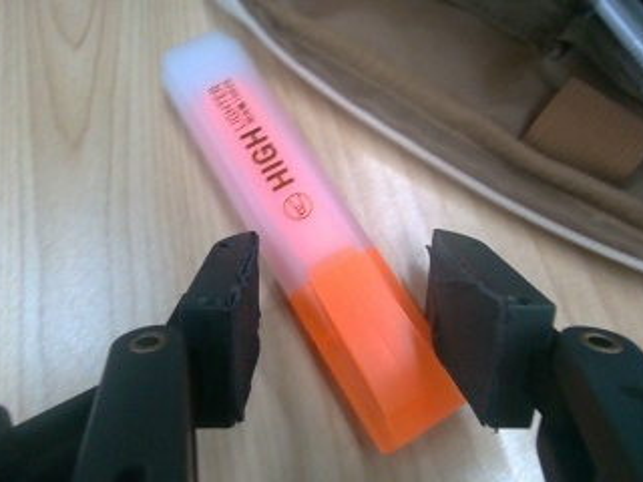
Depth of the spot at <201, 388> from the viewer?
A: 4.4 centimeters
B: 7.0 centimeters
B
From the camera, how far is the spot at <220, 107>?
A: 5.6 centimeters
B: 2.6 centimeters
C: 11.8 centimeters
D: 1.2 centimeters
C
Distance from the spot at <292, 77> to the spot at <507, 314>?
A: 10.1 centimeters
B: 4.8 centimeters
A
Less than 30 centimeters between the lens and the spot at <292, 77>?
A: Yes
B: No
A
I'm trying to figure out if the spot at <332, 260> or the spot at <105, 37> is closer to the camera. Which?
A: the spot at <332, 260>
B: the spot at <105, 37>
A
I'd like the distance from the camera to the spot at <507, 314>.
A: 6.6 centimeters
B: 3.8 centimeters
A
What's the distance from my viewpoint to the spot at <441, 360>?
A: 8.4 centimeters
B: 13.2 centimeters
A
